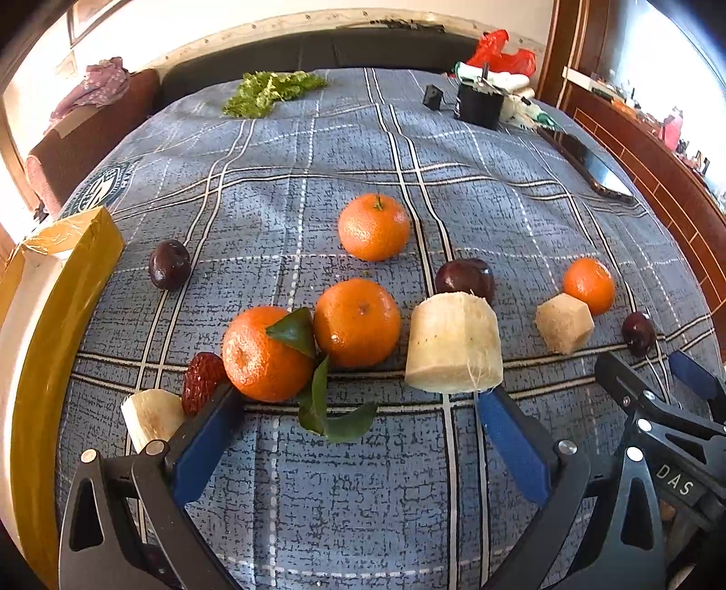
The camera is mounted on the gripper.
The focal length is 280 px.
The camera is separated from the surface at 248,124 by 0.245 m.
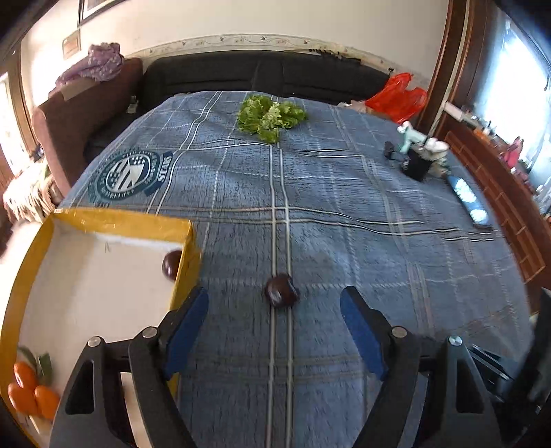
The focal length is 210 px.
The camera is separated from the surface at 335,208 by 0.246 m.
